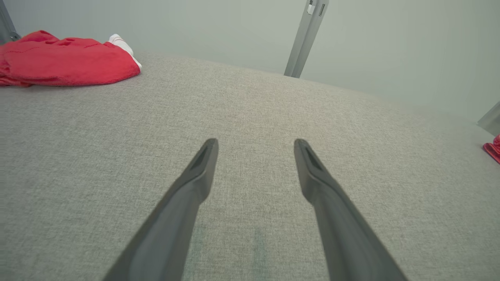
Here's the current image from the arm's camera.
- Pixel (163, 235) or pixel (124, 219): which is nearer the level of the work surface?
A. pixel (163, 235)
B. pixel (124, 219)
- B
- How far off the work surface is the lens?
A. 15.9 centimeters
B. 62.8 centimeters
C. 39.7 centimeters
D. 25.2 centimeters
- A
